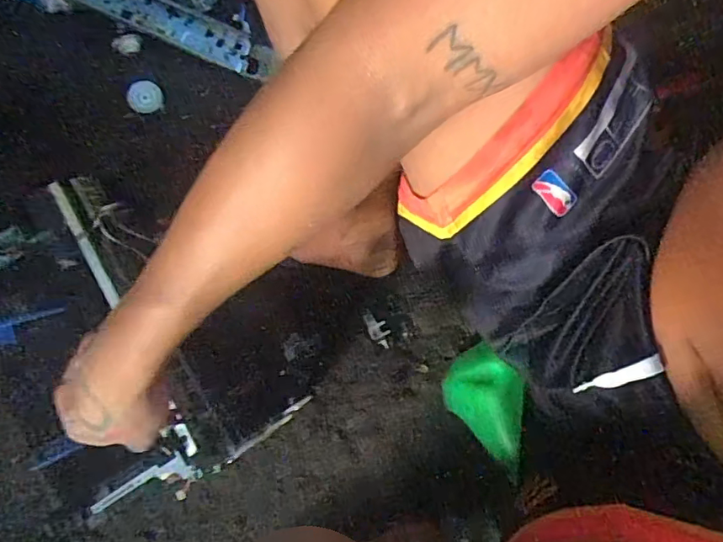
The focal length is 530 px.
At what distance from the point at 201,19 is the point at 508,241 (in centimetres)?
62.5

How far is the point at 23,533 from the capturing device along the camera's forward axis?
631mm

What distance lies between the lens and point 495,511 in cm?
59.3

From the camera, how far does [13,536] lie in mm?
628

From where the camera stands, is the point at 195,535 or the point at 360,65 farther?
the point at 195,535

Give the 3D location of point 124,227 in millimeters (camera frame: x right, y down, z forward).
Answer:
(-262, -48, 591)

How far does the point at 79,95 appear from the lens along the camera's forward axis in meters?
0.757

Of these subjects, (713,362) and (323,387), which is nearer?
(713,362)

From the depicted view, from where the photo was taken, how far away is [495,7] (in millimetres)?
194

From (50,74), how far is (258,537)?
67.0 centimetres

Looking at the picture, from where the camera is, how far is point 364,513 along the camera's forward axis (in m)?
0.626

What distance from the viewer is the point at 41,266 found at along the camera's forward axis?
61.2 cm

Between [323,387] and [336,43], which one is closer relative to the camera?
[336,43]

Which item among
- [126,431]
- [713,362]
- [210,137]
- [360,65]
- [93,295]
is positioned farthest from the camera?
[210,137]

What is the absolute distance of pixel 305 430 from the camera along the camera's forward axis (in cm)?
65.3

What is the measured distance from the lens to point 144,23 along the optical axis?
30.21 inches

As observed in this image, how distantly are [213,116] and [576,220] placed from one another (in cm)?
61.4

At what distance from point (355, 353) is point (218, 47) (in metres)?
0.476

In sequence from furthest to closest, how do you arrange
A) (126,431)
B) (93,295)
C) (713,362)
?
(93,295) → (126,431) → (713,362)

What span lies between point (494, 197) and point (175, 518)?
55.3cm

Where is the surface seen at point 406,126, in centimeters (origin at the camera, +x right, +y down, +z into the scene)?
(2.1, -6.7, 24.8)

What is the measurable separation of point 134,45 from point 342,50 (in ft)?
2.192

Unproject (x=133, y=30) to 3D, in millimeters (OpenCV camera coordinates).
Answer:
(-328, -345, 766)
